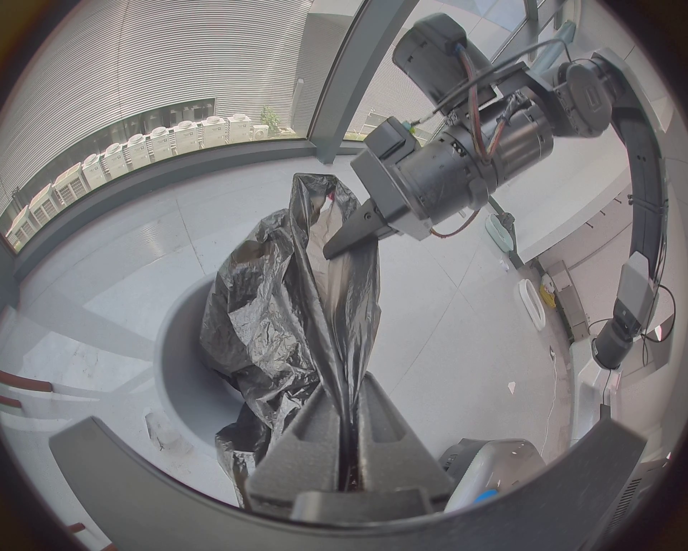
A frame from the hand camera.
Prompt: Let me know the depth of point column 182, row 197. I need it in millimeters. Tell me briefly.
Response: Somewhere near 453 millimetres.

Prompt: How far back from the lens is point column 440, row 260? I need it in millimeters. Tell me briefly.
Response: 819 millimetres, roughly.

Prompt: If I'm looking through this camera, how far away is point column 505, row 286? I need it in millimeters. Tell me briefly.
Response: Around 1073 millimetres.

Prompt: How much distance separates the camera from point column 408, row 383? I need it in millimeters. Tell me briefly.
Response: Maybe 488 millimetres.

